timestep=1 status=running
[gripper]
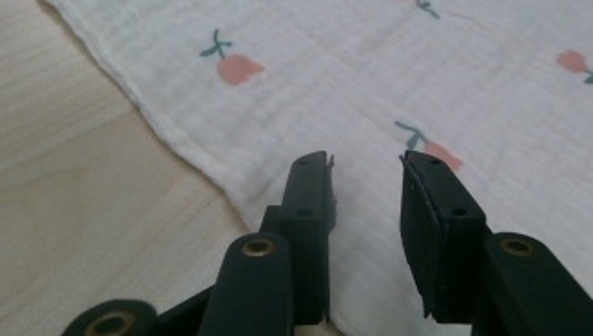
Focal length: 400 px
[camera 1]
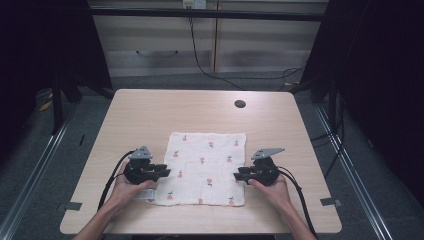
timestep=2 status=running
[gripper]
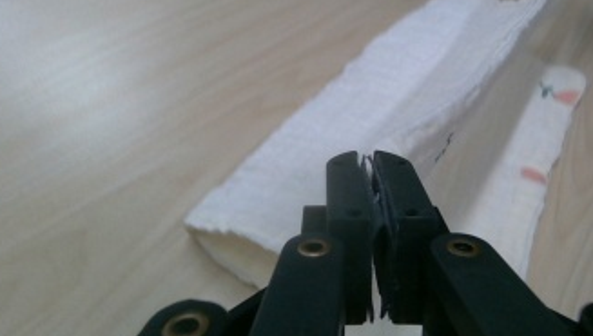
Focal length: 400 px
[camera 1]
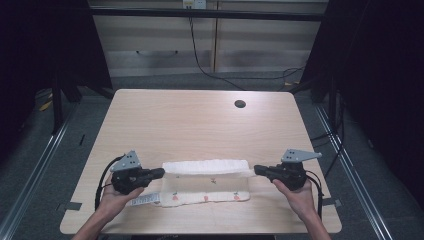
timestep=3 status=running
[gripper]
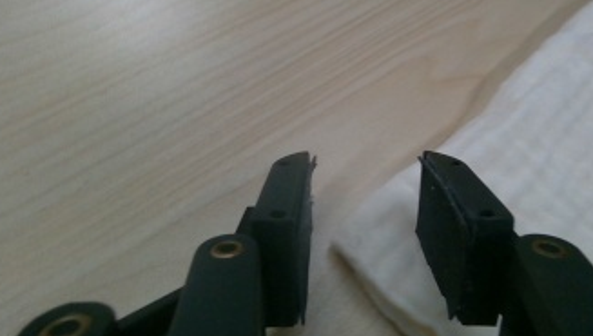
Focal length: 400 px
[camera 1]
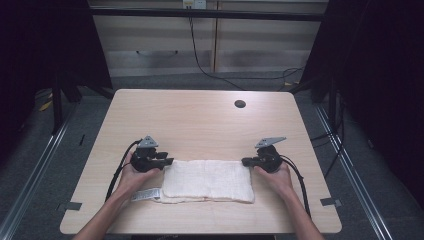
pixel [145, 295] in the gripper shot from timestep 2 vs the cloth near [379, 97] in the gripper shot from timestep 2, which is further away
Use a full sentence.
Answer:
The cloth near [379, 97] in the gripper shot from timestep 2 is deeper.
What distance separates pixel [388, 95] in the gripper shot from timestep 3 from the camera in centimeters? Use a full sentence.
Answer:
The camera is 15.1cm from pixel [388, 95] in the gripper shot from timestep 3.
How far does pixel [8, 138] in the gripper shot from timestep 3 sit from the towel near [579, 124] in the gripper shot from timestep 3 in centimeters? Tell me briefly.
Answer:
Approximately 20.8cm.
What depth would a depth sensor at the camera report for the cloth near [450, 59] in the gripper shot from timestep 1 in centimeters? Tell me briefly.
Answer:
Around 17.3cm.
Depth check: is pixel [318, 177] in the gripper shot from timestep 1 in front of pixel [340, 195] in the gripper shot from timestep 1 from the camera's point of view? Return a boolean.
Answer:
True
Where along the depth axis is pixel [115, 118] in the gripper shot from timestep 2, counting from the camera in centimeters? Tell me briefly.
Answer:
23.7cm or so.
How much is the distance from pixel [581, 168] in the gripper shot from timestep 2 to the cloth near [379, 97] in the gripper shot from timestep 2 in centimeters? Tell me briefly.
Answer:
roughly 13.1cm
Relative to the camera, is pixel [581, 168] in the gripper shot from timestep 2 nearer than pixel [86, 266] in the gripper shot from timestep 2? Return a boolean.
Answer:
False
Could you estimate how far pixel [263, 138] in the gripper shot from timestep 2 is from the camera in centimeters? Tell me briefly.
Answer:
About 23.2cm from the camera.
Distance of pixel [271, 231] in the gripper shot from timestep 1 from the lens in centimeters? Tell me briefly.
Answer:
7.7cm.
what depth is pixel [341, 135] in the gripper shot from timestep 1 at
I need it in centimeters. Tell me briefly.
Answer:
Depth: 14.4cm.
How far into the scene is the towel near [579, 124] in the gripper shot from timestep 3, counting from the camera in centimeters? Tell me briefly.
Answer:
15.0cm or so.
